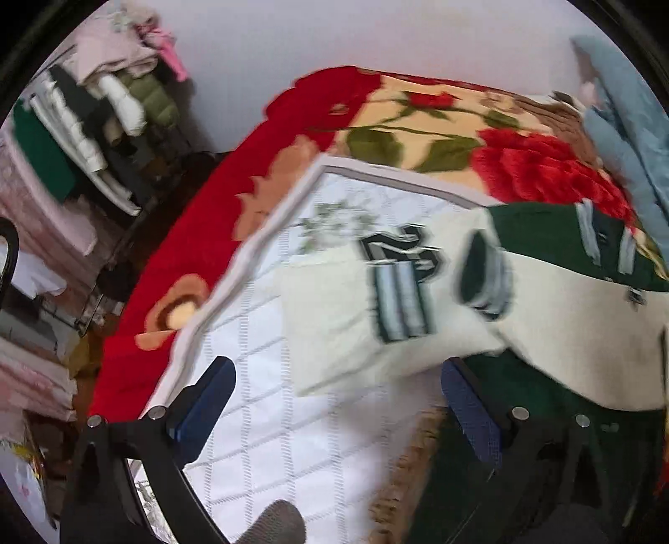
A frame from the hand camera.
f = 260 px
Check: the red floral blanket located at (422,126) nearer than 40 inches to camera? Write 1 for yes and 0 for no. 1
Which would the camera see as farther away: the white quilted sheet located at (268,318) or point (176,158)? It's point (176,158).
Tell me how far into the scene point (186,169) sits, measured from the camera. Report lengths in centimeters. Roughly 144.8 centimeters from the viewpoint.
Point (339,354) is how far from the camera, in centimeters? Somewhere near 30.7 centimeters.
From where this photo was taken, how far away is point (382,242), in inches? About 15.0 inches.
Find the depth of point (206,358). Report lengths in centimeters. 33.7 centimeters, roughly.
